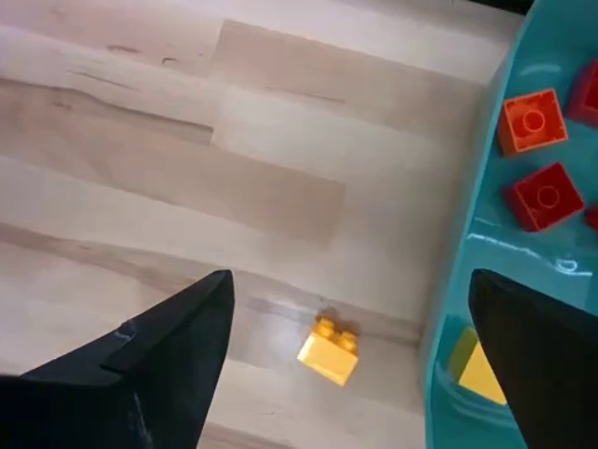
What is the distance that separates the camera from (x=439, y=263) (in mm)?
261

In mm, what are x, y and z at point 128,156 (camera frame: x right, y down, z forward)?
(-115, -46, 283)

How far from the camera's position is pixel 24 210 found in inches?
11.39

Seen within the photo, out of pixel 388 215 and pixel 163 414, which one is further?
pixel 388 215

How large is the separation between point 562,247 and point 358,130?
0.152m

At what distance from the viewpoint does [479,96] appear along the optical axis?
0.260 m

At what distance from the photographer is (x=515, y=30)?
258mm

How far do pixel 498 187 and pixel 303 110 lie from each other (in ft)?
0.452

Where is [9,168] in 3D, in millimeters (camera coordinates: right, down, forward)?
(-200, -38, 291)

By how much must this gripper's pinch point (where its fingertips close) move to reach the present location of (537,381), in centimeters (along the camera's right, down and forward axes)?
(3.0, 1.3, -3.1)

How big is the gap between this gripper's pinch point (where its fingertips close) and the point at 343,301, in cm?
16.2

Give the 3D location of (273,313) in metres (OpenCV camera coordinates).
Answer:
(-0.017, 0.059, 0.271)

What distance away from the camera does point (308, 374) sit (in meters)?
0.268

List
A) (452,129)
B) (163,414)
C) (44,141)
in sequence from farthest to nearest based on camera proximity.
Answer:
(44,141) → (452,129) → (163,414)

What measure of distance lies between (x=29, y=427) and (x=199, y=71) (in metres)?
0.270

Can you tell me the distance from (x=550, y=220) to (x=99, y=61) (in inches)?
12.32

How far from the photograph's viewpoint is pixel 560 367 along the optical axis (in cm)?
7.1

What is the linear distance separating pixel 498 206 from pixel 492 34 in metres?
0.115

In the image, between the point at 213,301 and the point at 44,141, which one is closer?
the point at 213,301

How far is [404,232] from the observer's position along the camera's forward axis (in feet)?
0.864

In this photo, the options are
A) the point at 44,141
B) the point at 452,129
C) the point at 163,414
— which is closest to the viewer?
the point at 163,414

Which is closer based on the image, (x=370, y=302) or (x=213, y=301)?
(x=213, y=301)

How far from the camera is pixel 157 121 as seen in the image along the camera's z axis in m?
0.281

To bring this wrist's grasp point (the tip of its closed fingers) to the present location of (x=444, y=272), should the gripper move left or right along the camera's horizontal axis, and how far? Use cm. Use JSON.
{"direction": "right", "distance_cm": 6.9}

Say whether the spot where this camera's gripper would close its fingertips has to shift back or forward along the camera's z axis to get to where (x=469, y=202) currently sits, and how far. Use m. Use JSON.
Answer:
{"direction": "forward", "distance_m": 0.088}

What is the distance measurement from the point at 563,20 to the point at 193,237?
0.256 m

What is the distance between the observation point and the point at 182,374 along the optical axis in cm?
7.6
